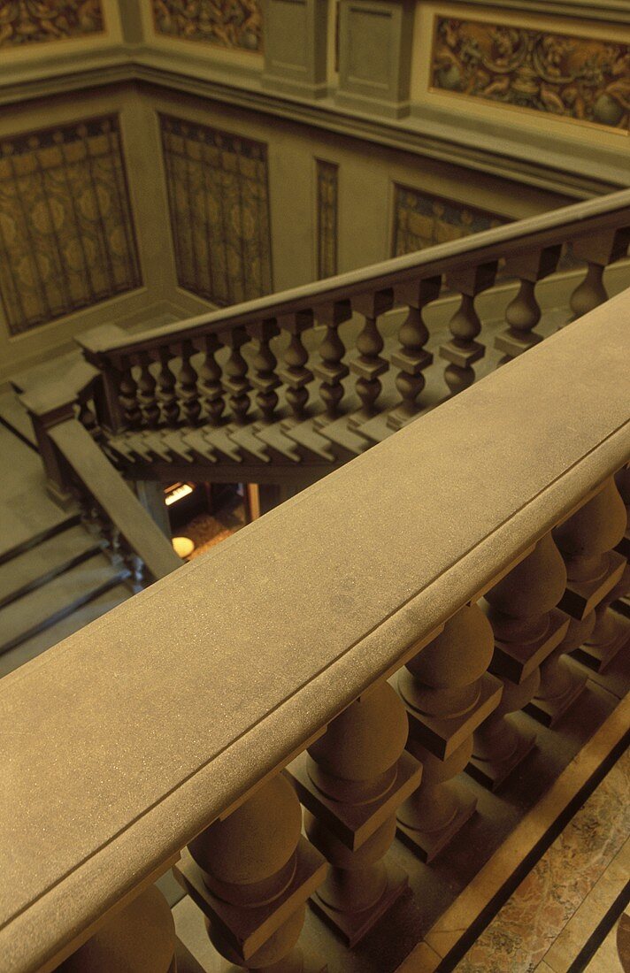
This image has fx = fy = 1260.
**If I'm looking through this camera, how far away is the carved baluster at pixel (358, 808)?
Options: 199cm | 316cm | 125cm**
199cm

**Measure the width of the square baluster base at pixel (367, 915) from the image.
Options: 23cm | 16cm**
16cm

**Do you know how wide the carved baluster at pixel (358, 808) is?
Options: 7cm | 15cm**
15cm

